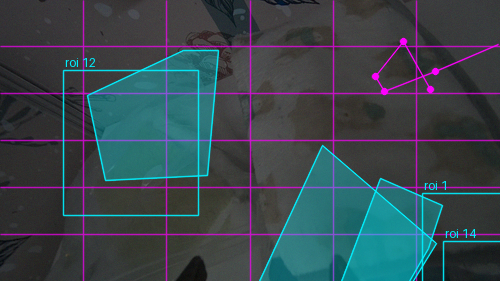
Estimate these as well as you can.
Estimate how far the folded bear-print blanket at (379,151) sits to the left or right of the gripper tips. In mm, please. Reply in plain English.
For the folded bear-print blanket at (379,151): 95 mm to the right.
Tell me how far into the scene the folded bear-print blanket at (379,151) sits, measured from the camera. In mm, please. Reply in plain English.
It's 194 mm away.
